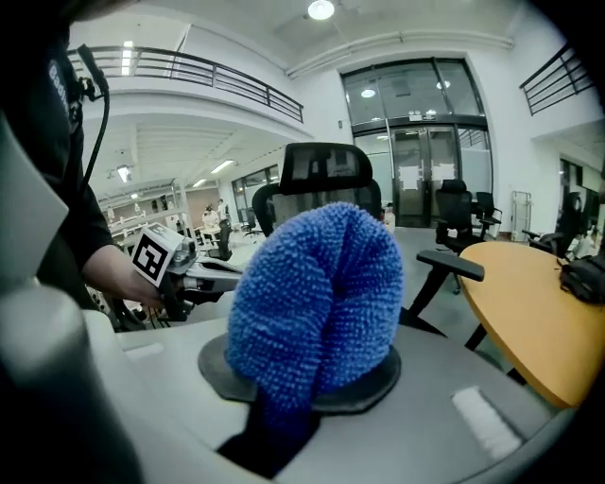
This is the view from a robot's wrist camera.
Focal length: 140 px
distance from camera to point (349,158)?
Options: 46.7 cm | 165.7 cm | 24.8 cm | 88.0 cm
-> 46.7 cm
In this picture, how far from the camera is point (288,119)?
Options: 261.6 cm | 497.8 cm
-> 261.6 cm
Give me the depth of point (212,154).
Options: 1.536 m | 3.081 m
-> 3.081 m
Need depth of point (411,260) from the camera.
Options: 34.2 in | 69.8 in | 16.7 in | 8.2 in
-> 69.8 in
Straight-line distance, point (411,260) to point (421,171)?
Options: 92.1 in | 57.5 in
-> 92.1 in
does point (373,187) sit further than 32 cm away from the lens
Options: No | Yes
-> Yes
